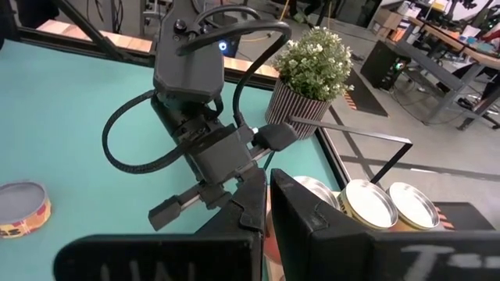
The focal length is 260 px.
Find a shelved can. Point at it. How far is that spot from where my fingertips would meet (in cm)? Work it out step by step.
Where the fingertips would meet: at (273, 182), depth: about 10.9 cm
Shelved can: at (365, 203), depth: about 31.0 cm
Forward = object depth - fingertip depth = 31.0 - 10.9 = 20.1 cm
Right of the fingertips: about 13.2 cm
Down from the fingertips: about 6.0 cm
Distance = sqrt(forward^2 + right^2 + down^2) = sqrt(20.1^2 + 13.2^2 + 6.0^2) = 24.8 cm
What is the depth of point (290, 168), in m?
0.525
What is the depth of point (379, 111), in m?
2.645
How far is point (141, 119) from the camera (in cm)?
51.5
